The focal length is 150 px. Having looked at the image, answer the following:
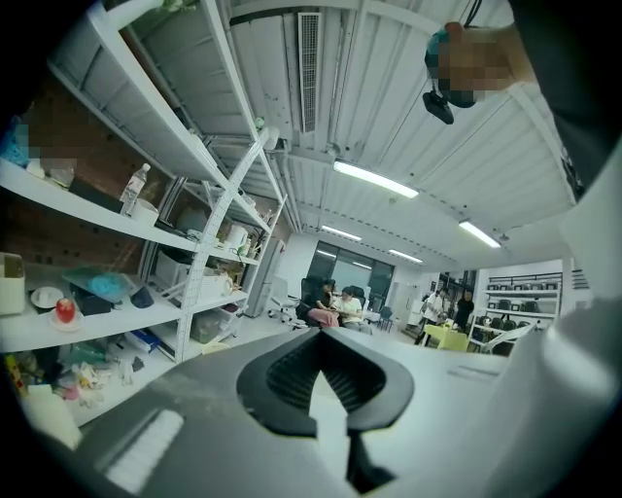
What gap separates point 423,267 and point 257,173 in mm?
5752

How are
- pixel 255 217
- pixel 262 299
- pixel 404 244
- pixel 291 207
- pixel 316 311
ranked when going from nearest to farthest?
pixel 255 217 → pixel 316 311 → pixel 262 299 → pixel 291 207 → pixel 404 244

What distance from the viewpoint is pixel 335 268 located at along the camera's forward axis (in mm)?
4896

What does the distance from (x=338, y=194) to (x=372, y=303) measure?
12.227 ft

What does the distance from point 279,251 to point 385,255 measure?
3738 millimetres

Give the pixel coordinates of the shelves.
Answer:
[119, 222]

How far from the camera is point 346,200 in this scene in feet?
10.16

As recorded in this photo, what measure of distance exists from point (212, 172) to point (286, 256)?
446.6 centimetres

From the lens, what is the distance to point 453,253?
3.34 m

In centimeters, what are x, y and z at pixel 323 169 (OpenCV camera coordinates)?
(11.4, -147.4, 236.1)

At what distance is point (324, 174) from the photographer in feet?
8.16

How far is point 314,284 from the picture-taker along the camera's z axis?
2501mm

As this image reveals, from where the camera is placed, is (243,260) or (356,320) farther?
(356,320)

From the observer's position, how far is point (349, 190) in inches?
105.82

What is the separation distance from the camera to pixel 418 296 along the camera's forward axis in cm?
477.9

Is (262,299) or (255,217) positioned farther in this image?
(262,299)

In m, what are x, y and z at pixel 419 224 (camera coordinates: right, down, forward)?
(2.287, -0.665, 2.859)

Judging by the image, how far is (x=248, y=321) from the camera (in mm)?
2125
